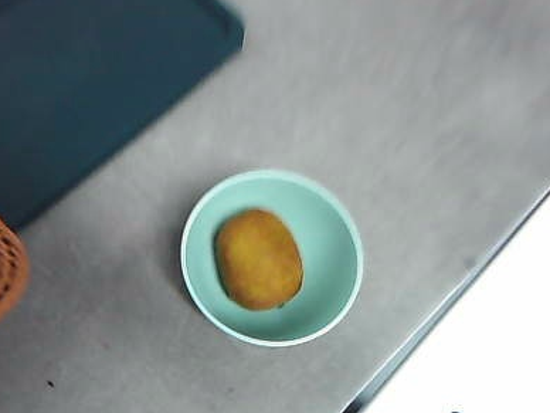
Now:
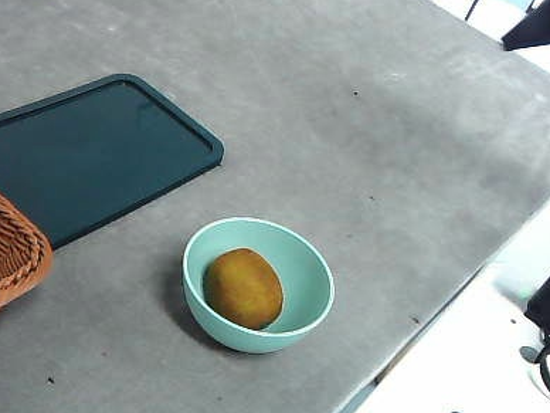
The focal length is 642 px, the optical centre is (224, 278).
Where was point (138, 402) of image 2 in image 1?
[143, 402]
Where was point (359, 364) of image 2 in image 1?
[392, 330]
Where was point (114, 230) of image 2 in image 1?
[110, 175]
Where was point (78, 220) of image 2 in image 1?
[68, 167]
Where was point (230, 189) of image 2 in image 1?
[252, 92]
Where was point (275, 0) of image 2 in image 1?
out of view
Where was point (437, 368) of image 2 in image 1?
[486, 329]
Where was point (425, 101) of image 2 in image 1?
out of view
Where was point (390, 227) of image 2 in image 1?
[455, 125]
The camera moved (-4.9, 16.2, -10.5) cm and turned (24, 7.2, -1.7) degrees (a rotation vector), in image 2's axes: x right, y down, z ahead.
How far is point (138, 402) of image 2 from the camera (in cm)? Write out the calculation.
Match in image 1: (143, 402)
Lens distortion: small
Without the rotation = (143, 402) rotated by (-24, -7.2, 1.7) degrees = (24, 731)
Shift in y = 731 - 402 = 329 px
Pixels from centre = 731 - 278 = 453 px
Depth = (focal length * move down - pixels from centre * move ahead) / shift = (642 * 16.2 - 453 * (-10.5)) / 329 = (10400.4 - (-4756.5)) / 329 = 15156.9 / 329 = 46.1 cm
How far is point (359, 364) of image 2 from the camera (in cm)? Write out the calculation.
Match in image 1: (392, 330)
Lens distortion: small
Without the rotation = (392, 330) rotated by (-24, -7.2, 1.7) degrees = (317, 628)
Shift in y = 628 - 364 = 264 px
Pixels from centre = 628 - 278 = 350 px
Depth = (focal length * move down - pixels from centre * move ahead) / shift = (642 * 16.2 - 350 * (-10.5)) / 264 = (10400.4 - (-3675)) / 264 = 14075.4 / 264 = 53.3 cm
